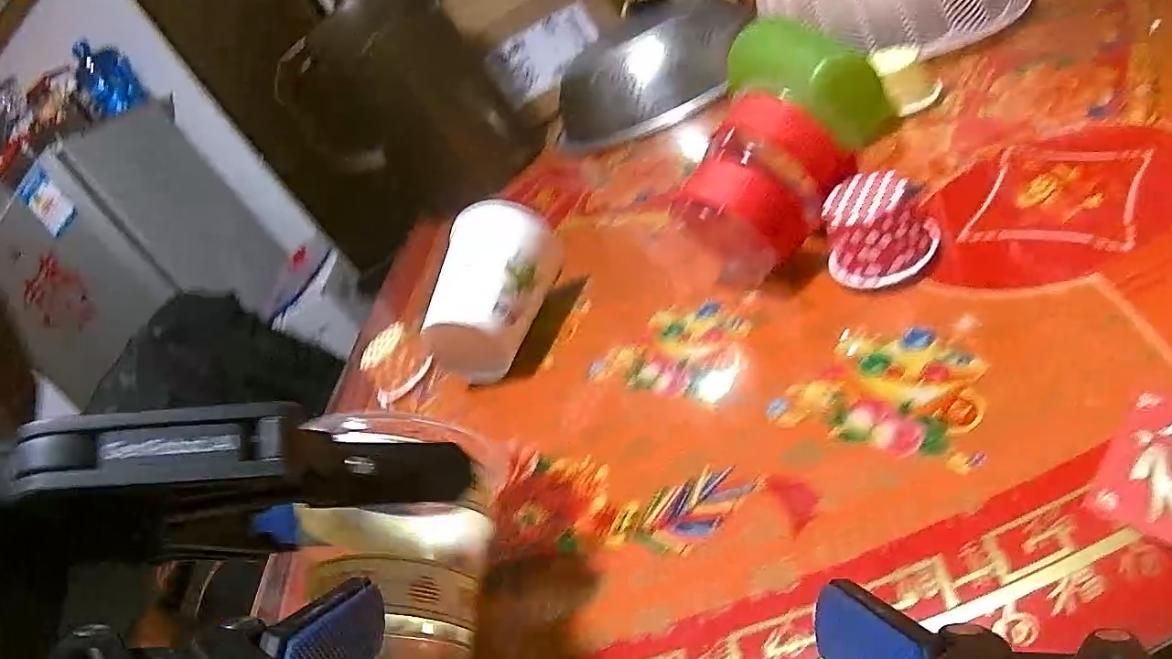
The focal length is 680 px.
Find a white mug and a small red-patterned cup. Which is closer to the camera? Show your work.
White mug: pixel (491, 288), depth ~ 34.2 cm
Small red-patterned cup: pixel (880, 230), depth ~ 24.2 cm
Compare the depths: 24.2 < 34.2
Answer: small red-patterned cup
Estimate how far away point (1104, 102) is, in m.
0.254
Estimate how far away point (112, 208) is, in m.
1.139
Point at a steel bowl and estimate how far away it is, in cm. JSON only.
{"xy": [646, 79], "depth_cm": 52.4}
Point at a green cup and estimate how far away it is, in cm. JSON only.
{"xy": [811, 73], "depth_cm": 31.3}
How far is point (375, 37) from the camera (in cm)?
55.1
